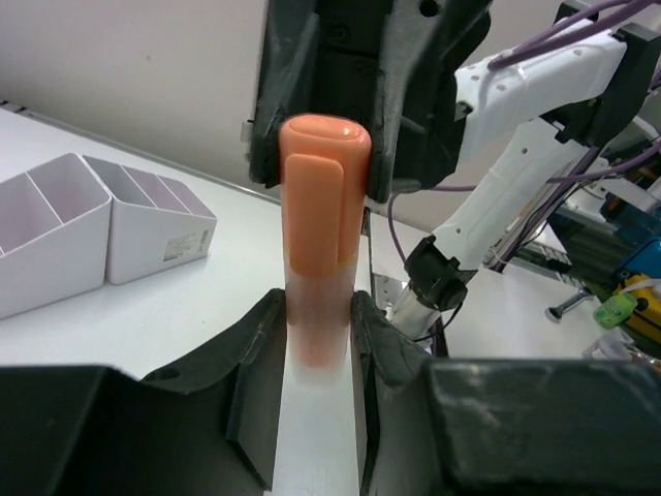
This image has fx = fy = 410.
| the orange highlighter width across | 2 centimeters. |
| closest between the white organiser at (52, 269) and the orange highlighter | The orange highlighter. |
